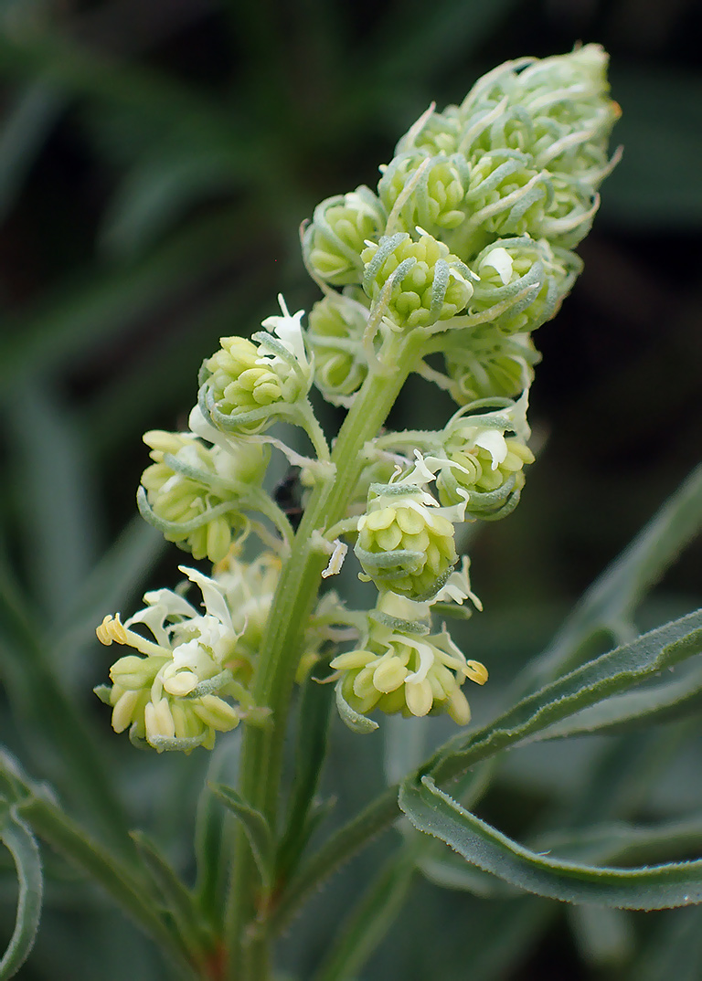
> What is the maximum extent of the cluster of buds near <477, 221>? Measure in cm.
About 2.2 cm.
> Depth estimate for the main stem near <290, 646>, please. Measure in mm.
About 75 mm.
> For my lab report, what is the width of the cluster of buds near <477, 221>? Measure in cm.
About 1.1 cm.
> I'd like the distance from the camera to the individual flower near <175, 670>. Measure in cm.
About 7.2 cm.
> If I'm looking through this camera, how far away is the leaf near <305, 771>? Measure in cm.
About 8.0 cm.
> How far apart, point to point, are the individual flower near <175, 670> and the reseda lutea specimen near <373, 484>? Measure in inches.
About 0.5 in.
